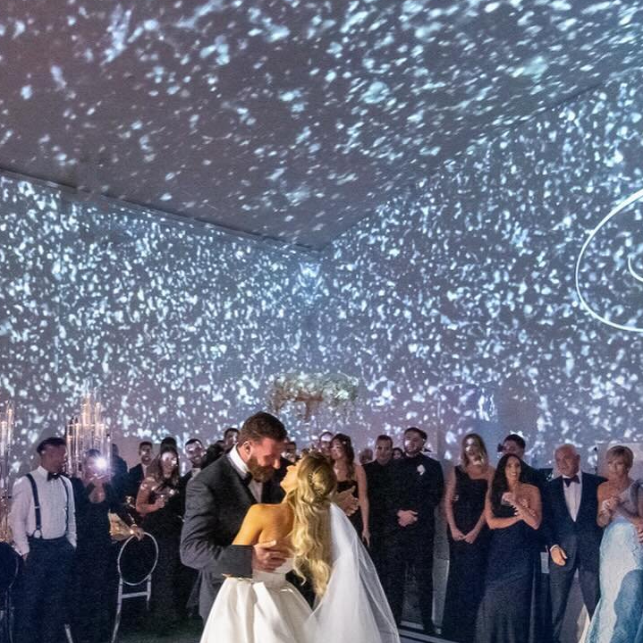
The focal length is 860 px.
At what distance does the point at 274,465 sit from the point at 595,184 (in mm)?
5904

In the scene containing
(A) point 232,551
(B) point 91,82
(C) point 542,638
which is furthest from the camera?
(B) point 91,82

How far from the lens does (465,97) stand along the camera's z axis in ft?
26.0

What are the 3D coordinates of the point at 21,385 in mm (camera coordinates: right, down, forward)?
(-3003, 646, 8359)

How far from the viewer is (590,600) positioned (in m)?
5.42

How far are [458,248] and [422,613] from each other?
400 centimetres

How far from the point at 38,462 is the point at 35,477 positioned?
3763 mm

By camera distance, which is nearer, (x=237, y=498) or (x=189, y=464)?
(x=237, y=498)

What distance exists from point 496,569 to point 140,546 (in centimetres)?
237

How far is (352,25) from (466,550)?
392 cm

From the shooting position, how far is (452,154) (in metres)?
9.13

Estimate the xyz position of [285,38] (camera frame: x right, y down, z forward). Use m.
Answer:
(-0.28, -2.11, 6.66)

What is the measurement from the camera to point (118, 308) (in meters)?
9.19

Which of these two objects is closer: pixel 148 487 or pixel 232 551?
pixel 232 551

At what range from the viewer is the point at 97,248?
30.0ft

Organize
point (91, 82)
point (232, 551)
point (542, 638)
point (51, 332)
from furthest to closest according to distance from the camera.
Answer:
1. point (51, 332)
2. point (91, 82)
3. point (542, 638)
4. point (232, 551)

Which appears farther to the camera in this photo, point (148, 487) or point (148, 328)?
point (148, 328)

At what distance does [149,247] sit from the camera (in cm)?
957

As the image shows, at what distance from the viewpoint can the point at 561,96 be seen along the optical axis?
8.17m

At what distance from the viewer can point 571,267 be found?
7.99 meters

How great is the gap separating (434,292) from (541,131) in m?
1.89

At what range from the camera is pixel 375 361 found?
9.80 metres

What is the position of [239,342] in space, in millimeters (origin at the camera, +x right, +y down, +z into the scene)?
(-993, 259, 10220)
